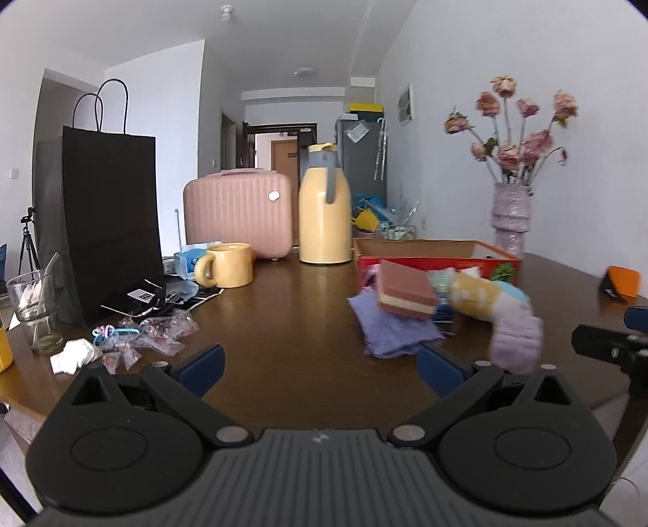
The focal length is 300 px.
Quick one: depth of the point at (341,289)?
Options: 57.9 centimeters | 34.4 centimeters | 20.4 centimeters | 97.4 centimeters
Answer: 57.9 centimeters
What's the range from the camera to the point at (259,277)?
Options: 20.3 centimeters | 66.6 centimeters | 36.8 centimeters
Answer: 66.6 centimeters
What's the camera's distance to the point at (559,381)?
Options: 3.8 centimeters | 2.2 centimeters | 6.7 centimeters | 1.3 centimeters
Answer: 6.7 centimeters
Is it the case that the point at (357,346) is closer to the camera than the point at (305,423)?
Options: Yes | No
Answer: No
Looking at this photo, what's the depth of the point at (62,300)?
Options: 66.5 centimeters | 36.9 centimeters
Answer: 36.9 centimeters
